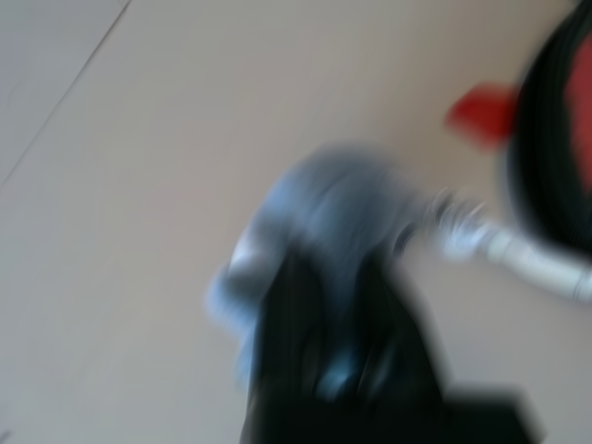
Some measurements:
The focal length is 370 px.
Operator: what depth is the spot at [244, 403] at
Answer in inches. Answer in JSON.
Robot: {"value_in": 7.0}
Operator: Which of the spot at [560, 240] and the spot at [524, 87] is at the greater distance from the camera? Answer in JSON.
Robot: {"value": "spot at [524, 87]"}
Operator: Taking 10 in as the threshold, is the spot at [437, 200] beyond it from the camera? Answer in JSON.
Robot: {"value": false}
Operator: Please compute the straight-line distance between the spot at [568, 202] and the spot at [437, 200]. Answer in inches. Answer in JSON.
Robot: {"value_in": 2.0}
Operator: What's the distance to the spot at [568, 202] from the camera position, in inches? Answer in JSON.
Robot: {"value_in": 5.7}
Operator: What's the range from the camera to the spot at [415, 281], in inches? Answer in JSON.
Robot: {"value_in": 6.6}
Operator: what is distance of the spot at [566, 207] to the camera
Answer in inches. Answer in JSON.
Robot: {"value_in": 5.8}
